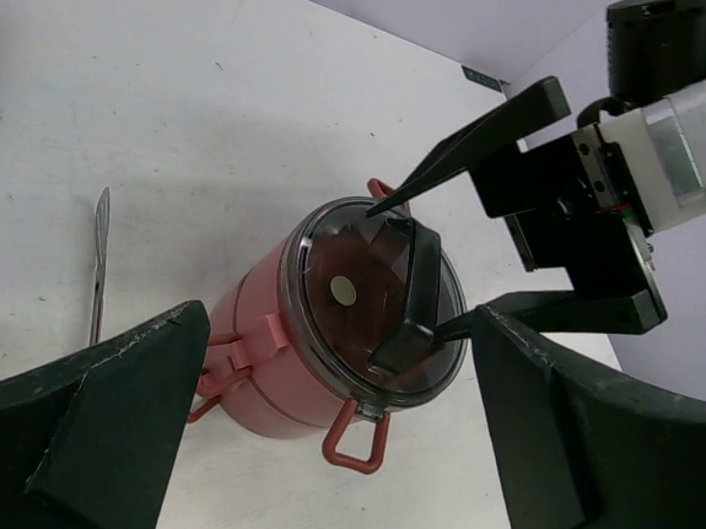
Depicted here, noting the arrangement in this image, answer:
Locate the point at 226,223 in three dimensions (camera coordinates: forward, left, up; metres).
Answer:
(0.444, 0.116, 0.037)

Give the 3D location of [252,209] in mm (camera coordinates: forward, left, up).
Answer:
(467, 97, 53)

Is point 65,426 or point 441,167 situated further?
point 441,167

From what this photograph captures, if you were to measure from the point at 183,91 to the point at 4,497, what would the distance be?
0.472 m

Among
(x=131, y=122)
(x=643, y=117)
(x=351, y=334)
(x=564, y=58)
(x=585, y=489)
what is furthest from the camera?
(x=564, y=58)

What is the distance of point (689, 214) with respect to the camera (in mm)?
191

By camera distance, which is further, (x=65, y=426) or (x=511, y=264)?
(x=511, y=264)

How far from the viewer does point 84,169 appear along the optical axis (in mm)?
387

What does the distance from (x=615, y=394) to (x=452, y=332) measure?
0.686 feet

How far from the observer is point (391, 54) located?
0.731 meters

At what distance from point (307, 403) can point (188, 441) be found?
11.3cm

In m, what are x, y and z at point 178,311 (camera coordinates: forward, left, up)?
(0.134, 0.049, -0.013)

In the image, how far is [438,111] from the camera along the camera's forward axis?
0.744 meters

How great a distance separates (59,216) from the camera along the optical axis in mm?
362

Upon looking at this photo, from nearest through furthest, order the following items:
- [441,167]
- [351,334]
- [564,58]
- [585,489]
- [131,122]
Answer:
[585,489], [441,167], [351,334], [131,122], [564,58]

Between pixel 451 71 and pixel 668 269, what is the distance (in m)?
0.474

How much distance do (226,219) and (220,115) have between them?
0.393 ft

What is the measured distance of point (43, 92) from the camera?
1.289 ft

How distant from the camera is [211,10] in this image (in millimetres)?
546

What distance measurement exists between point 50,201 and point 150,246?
7.8cm

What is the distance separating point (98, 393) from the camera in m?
0.090

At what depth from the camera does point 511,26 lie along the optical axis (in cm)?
81.1

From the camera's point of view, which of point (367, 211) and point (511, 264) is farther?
point (511, 264)
